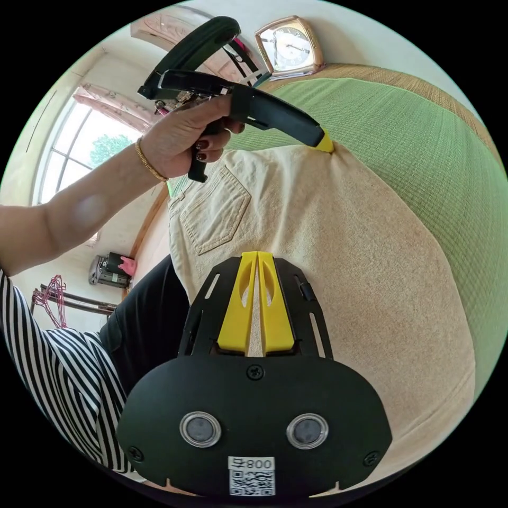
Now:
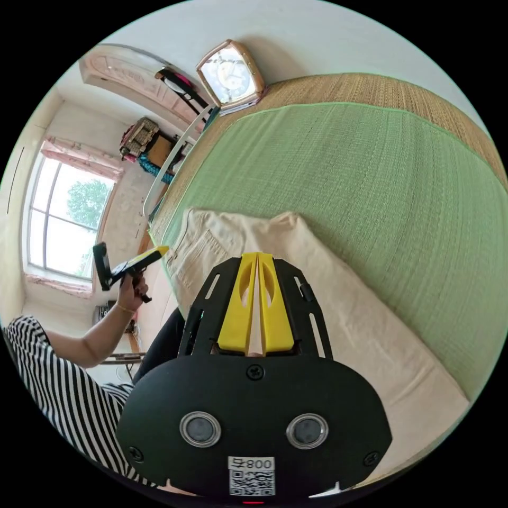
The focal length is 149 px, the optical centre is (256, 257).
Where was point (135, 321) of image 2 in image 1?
[132, 277]
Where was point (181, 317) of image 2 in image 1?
[171, 263]
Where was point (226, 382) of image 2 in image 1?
on the gripper
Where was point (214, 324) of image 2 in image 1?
on the gripper
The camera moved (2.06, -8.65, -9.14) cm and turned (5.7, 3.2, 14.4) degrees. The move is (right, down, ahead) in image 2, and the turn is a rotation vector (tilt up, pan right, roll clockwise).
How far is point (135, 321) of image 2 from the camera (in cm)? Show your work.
Same point in image 1: (132, 277)
Lens distortion: too large to triangulate
Depth by eye ≈ 260.7 cm
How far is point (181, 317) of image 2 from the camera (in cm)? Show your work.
Same point in image 1: (171, 263)
Lens distortion: too large to triangulate
Depth by eye ≈ 41.5 cm
